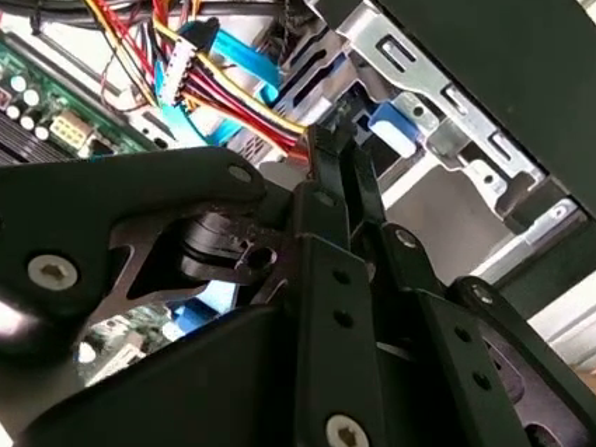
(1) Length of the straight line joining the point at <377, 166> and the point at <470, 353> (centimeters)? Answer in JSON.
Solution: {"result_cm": 10.6}
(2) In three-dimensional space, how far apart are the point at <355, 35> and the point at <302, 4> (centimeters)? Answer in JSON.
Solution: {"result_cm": 10.8}
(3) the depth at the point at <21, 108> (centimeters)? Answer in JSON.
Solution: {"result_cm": 30.8}
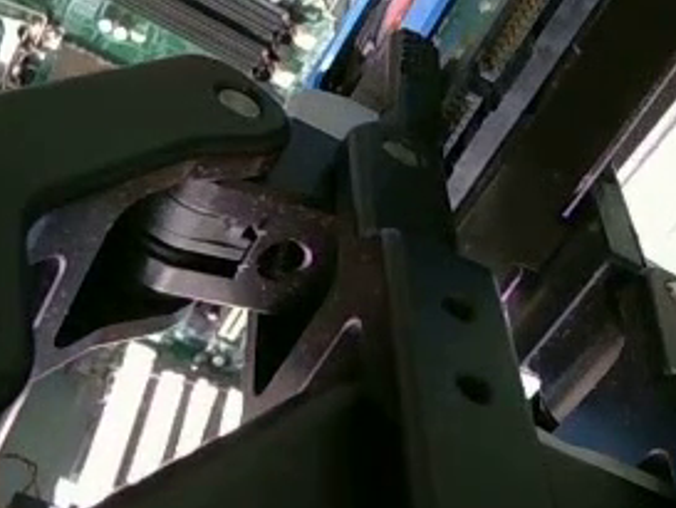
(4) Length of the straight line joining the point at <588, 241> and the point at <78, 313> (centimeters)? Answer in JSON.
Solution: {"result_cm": 7.1}
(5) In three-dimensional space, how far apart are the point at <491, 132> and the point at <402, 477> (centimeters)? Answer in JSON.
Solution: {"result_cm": 7.9}
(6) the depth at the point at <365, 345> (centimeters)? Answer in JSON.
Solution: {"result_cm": 9.3}
